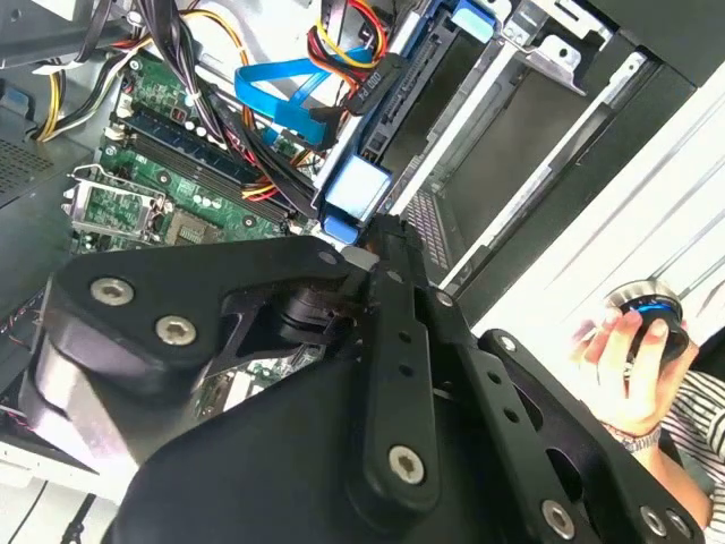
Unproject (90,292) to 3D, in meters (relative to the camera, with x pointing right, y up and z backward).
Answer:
(-0.041, -0.003, -0.067)

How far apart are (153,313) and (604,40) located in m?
0.18

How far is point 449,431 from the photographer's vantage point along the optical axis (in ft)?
0.27

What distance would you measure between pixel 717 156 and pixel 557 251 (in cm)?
14.2

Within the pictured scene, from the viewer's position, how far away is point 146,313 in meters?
0.07

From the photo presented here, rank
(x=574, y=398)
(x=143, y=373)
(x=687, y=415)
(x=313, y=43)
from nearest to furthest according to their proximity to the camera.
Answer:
1. (x=143, y=373)
2. (x=574, y=398)
3. (x=313, y=43)
4. (x=687, y=415)

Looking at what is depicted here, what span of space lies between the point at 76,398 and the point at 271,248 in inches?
1.94

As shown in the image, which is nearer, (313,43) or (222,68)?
(313,43)

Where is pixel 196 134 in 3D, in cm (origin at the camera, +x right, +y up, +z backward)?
(-12.4, 10.3, -33.9)

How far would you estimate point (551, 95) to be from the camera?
25.2 cm

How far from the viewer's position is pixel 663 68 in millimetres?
166

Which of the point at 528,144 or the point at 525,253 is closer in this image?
the point at 525,253

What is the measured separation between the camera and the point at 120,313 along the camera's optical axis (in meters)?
0.07

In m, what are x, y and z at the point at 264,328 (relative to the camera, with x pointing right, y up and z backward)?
(-0.023, -0.014, -0.107)

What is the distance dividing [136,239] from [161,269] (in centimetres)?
35.5

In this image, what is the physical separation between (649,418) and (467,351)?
1.481 feet

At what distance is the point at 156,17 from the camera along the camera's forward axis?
21.9cm

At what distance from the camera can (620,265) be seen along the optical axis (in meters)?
0.42

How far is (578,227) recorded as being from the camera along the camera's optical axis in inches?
15.74

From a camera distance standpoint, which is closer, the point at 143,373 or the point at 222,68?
the point at 143,373

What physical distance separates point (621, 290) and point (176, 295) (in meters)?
0.45

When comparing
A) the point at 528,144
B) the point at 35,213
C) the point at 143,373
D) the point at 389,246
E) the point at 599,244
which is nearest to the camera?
the point at 143,373

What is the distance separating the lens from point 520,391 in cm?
10.9
